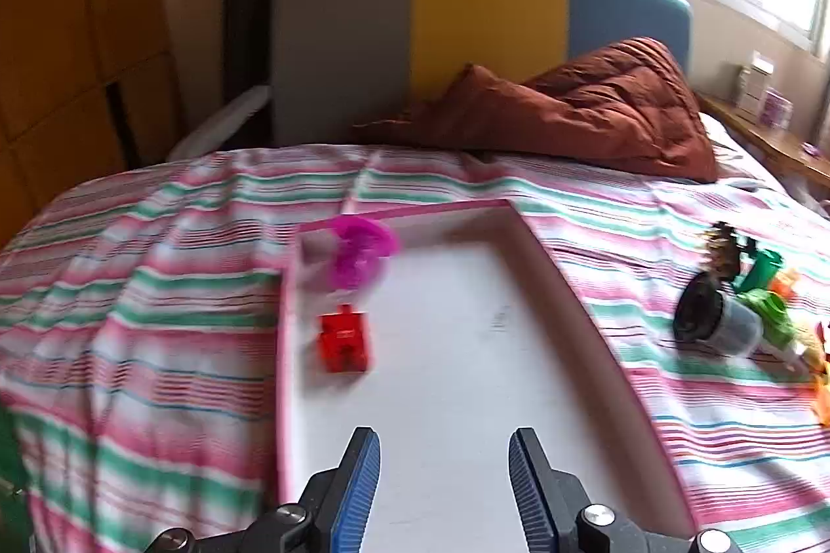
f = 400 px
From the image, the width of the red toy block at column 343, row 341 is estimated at 1.3 inches.
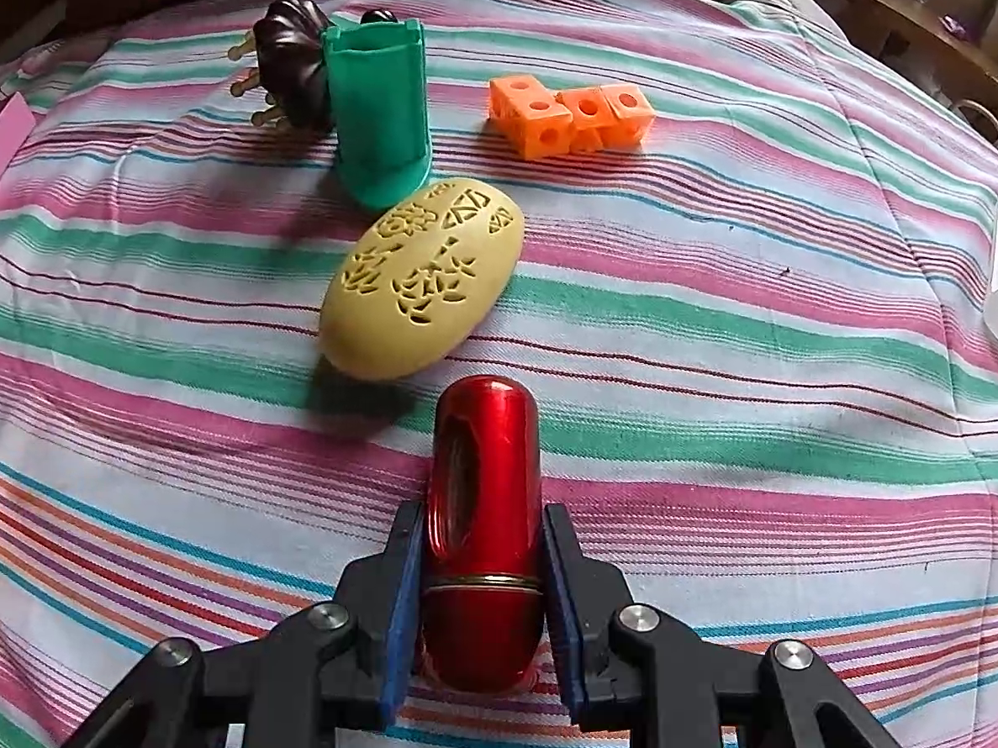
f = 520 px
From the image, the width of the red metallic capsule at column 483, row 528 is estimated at 0.9 inches.
